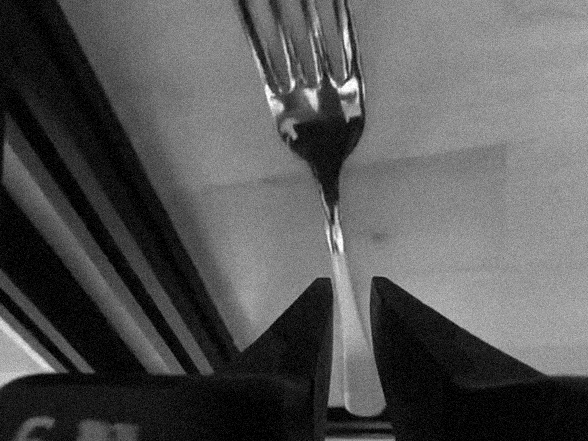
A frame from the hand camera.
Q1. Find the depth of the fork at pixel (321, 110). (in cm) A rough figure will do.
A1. 11 centimetres

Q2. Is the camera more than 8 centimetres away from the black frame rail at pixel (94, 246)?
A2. yes

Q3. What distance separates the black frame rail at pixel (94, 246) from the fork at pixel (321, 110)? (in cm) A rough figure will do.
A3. 9 centimetres

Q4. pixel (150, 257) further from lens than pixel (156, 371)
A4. no

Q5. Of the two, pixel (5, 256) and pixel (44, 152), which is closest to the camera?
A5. pixel (44, 152)

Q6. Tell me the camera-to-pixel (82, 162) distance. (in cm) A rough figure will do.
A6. 12 centimetres

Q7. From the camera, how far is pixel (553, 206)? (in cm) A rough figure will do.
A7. 12 centimetres

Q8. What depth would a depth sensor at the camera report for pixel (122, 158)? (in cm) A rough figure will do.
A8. 12 centimetres

